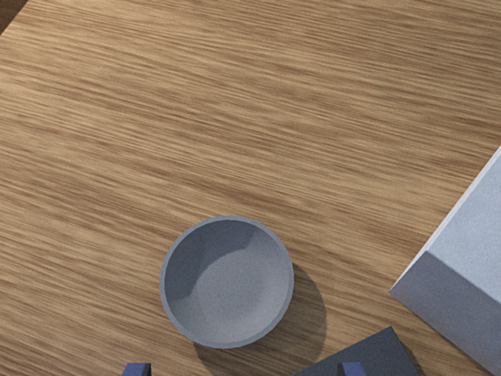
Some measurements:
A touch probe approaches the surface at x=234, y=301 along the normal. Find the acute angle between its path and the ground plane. about 90 degrees
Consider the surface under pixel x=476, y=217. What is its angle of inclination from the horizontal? about 0 degrees
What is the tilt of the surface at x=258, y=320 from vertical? about 47 degrees
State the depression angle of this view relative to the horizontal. about 63 degrees
